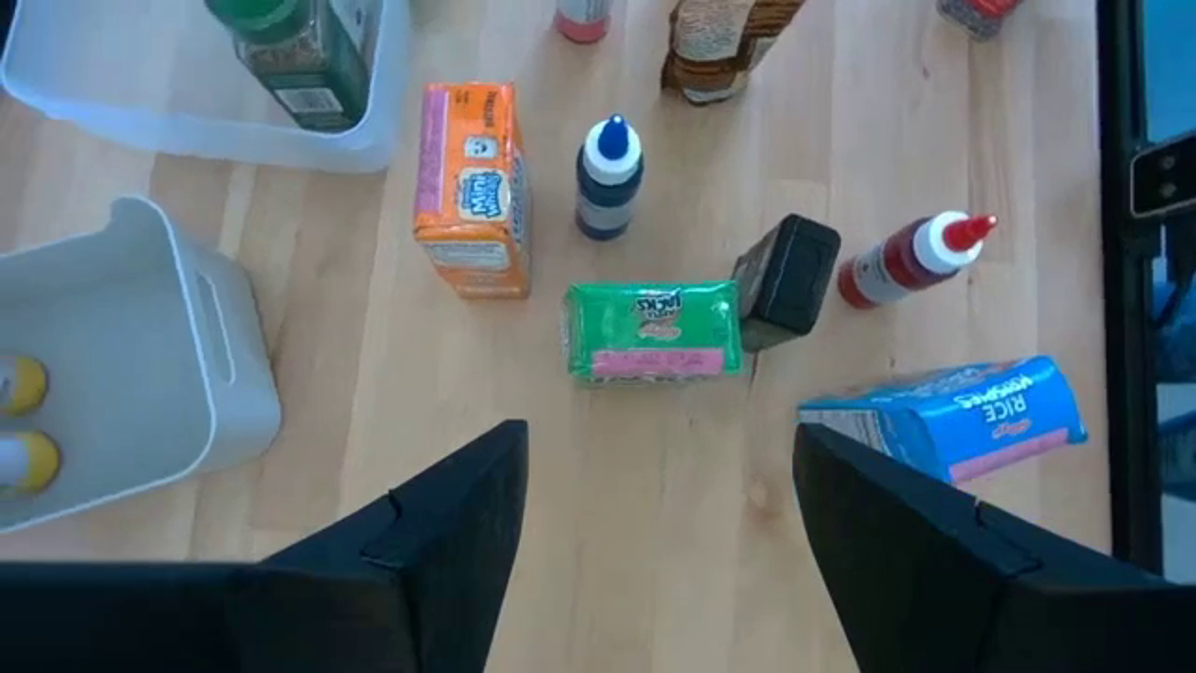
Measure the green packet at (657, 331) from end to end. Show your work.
Actual size: about 7.3 cm
Edge pixels: (563, 334), (738, 329)
Apparent size = sqrt((738 - 563)^2 + (334 - 329)^2) = 175 px
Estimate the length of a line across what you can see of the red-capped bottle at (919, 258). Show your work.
Actual size: about 3.2 cm
Edge pixels: (904, 228), (933, 285)
Apparent size = sqrt((933 - 904)^2 + (285 - 228)^2) = 64 px
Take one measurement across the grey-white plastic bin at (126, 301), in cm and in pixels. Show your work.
Actual size: about 14.2 cm
Edge pixels: (74, 238), (149, 488)
Apparent size = sqrt((149 - 74)^2 + (488 - 238)^2) = 261 px
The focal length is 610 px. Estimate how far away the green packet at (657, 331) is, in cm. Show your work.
Distance from the camera = focal length * actual size / apparent size = 610 * 7.3 / 175 = 25.4 cm
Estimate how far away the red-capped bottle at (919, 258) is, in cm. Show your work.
Distance from the camera = focal length * actual size / apparent size = 610 * 3.2 / 64 = 30.5 cm
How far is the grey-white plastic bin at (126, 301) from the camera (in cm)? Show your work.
Distance from the camera = focal length * actual size / apparent size = 610 * 14.2 / 261 = 33.2 cm
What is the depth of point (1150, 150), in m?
0.379
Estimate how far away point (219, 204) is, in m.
0.369
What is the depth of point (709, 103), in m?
0.394
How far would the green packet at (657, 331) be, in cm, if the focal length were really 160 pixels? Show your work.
Distance from the camera = focal length * actual size / apparent size = 160 * 7.3 / 175 = 6.7 cm
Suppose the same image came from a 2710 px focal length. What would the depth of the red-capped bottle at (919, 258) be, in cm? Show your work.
Distance from the camera = focal length * actual size / apparent size = 2710 * 3.2 / 64 = 135.5 cm
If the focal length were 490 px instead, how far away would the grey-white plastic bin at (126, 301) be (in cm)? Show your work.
Distance from the camera = focal length * actual size / apparent size = 490 * 14.2 / 261 = 26.7 cm
